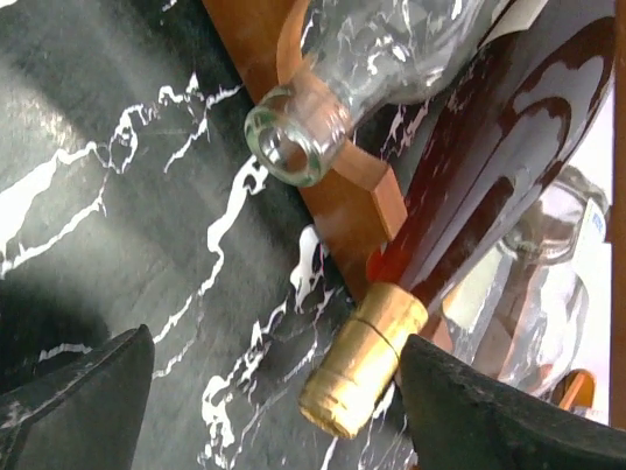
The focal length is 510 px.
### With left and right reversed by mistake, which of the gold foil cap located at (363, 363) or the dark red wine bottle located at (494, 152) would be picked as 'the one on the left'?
the dark red wine bottle

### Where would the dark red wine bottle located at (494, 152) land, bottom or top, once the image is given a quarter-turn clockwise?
bottom

